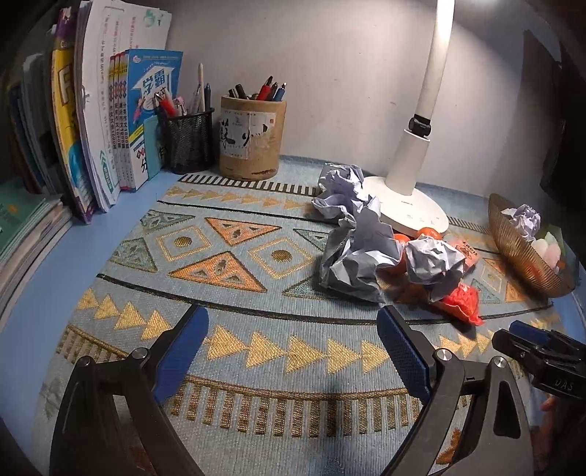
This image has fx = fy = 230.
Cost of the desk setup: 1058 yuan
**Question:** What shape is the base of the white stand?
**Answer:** Round

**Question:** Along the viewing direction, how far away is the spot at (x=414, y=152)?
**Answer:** It's about 28.4cm away.

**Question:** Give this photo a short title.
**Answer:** Crumpled paper on a patterned cloth

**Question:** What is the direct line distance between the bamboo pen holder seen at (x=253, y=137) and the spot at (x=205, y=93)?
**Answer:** They're about 14.2cm apart.

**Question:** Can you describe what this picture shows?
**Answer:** Black gripper fingers reach over a desk covered with a patterned cloth, where crumpled grey paper balls and red-orange items lie around a white stand, with books and pen holders at the back left and a basket at the right.

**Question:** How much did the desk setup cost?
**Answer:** 1058 yuan

